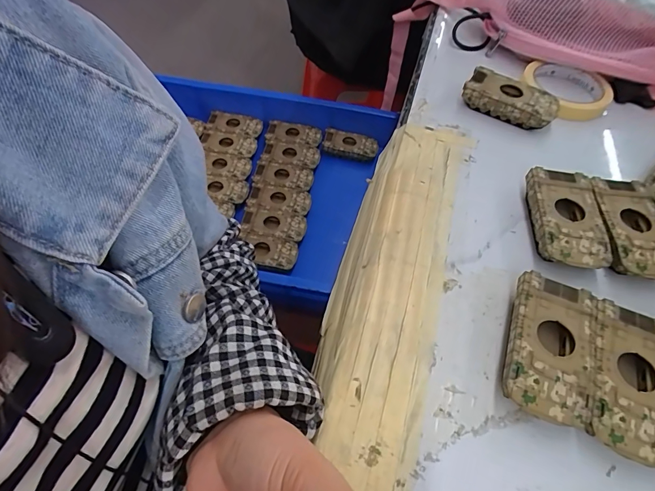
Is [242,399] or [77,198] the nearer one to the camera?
[77,198]

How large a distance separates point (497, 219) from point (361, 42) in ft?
2.246

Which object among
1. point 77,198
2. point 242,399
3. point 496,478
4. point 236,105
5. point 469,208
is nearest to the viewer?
point 77,198

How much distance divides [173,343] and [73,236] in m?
0.077

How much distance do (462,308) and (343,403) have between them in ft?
0.375

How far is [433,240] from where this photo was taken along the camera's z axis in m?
0.316

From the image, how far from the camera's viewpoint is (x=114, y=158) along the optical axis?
0.163 metres

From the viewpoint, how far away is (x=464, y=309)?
0.287 meters

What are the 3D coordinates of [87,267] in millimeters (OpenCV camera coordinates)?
(-99, 9, 160)

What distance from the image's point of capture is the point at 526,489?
0.735ft

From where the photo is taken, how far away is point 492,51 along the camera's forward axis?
49.4cm

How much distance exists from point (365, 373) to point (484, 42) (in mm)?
466

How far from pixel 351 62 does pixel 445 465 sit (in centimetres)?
89.8

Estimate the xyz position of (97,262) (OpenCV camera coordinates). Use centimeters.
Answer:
(-9.7, 0.7, 16.3)

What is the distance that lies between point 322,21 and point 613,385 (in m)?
0.868

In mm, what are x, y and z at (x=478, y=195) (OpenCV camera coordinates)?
(140, -46, 359)

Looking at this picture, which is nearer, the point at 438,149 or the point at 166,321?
the point at 166,321

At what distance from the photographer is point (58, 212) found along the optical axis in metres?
0.154

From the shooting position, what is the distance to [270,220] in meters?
0.602

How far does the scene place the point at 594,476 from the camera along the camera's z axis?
23.0 centimetres

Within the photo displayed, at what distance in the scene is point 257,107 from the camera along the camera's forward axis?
70.5 centimetres

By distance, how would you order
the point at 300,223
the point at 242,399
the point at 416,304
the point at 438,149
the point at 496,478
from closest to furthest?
1. the point at 242,399
2. the point at 496,478
3. the point at 416,304
4. the point at 438,149
5. the point at 300,223

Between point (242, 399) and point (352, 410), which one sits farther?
point (352, 410)
